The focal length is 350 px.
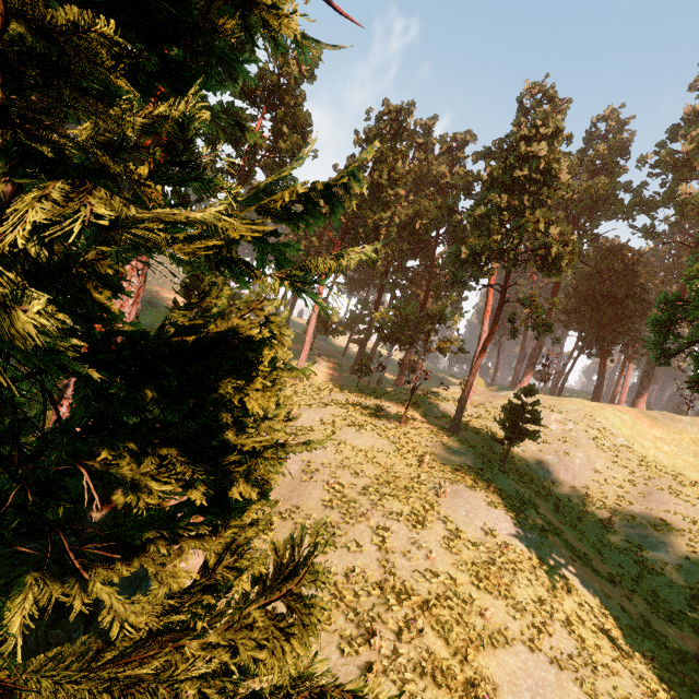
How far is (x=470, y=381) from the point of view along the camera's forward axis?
26484 mm

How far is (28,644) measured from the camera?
31.7 feet

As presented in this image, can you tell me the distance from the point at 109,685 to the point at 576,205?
2241 inches

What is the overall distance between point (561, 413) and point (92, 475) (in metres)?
36.8

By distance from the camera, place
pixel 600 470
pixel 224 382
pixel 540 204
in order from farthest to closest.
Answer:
pixel 600 470
pixel 540 204
pixel 224 382

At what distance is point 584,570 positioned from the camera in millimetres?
16250

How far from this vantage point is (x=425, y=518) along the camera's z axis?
49.8ft

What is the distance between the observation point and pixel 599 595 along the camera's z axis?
48.4 ft

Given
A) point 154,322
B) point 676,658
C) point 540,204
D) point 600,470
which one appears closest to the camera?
point 676,658

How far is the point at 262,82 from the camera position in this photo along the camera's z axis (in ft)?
115

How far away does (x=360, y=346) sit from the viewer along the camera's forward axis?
4925cm

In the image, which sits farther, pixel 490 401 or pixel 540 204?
pixel 490 401

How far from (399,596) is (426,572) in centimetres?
156

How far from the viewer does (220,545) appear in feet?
16.3

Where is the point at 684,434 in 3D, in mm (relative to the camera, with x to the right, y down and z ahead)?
(31668, 8007, 33062)

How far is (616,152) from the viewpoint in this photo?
49.2 meters

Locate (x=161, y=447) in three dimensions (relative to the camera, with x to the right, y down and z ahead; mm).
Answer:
(-2155, 1118, 3998)

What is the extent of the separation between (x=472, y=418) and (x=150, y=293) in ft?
182

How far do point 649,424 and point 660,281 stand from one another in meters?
43.5

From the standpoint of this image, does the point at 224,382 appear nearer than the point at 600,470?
Yes

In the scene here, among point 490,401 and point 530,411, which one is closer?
point 530,411

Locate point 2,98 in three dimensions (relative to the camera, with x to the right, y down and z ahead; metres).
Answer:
(-1.75, -1.26, 1.76)

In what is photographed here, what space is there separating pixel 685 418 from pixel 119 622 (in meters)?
47.7
